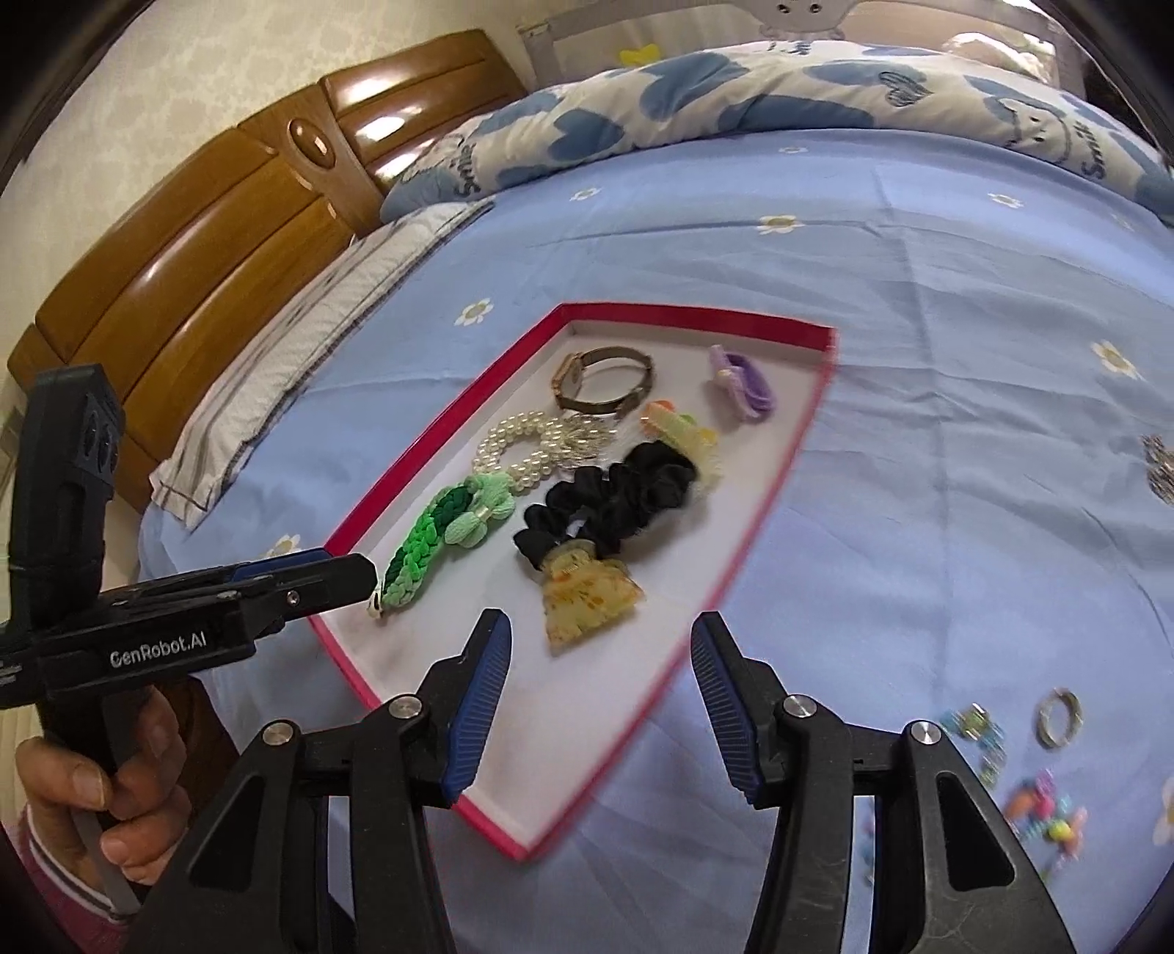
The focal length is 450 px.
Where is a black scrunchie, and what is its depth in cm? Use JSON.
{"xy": [617, 501], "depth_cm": 18.7}
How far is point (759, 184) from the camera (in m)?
0.409
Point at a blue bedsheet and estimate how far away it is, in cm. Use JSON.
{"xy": [968, 534], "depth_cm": 14.8}
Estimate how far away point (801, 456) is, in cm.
20.3
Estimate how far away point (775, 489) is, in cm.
18.2
